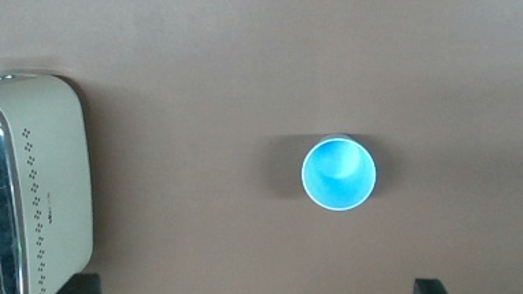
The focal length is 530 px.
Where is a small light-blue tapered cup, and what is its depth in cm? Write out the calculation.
Pixel: (339, 175)
Edges: (313, 200), (364, 149)
Apparent size = √((364 − 313)² + (200 − 149)²) = 72 px
Real size ≈ 8.3 cm
Depth = focal length × real size ÷ apparent size = 530 × 8.3 ÷ 72 = 61.1 cm
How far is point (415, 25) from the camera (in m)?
0.613
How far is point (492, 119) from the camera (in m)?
0.626
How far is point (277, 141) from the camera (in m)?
0.636
